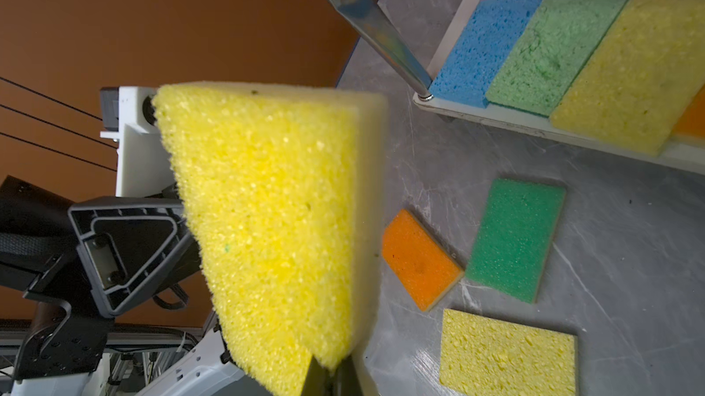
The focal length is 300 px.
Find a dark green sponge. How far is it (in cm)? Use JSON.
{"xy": [510, 250], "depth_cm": 31.8}
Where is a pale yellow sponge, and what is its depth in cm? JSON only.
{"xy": [507, 363], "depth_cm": 29.4}
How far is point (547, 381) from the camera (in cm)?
27.0
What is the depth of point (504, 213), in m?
0.333
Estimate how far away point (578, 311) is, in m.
0.281
